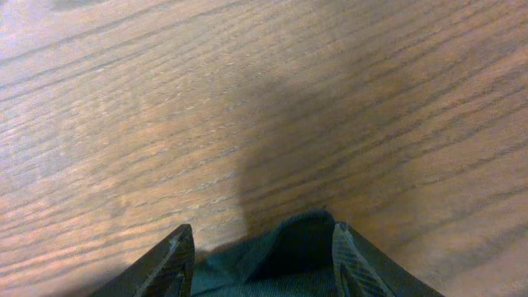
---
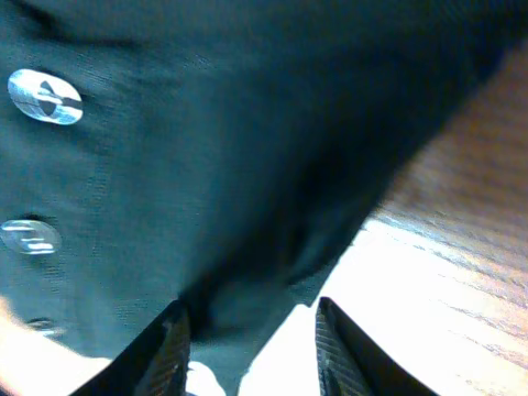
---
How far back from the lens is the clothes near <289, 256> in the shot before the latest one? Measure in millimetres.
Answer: about 118mm
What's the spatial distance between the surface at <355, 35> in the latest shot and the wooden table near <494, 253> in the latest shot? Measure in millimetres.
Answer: about 73mm
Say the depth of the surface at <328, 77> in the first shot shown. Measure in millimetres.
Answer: about 129mm
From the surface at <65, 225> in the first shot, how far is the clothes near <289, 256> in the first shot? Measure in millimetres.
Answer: about 127mm
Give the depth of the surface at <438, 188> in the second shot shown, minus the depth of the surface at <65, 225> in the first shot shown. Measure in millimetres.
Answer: -46mm
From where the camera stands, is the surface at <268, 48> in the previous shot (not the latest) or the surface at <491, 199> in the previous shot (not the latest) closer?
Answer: the surface at <491, 199> in the previous shot (not the latest)
